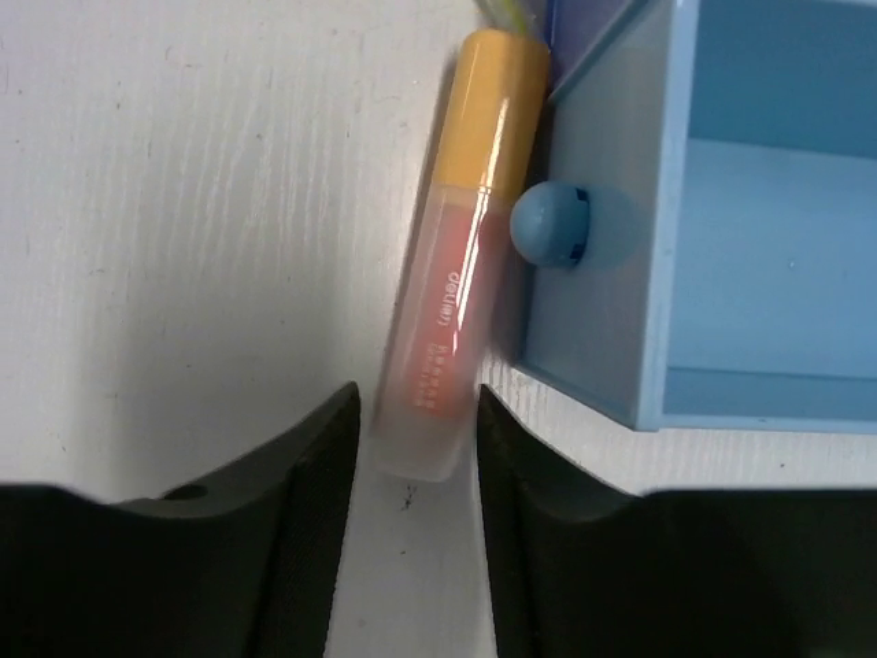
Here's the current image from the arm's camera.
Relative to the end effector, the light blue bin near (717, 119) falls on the right.
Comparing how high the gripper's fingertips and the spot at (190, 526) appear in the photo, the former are higher.
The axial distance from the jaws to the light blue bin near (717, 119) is 5.6 centimeters.
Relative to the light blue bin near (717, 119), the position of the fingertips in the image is lower.
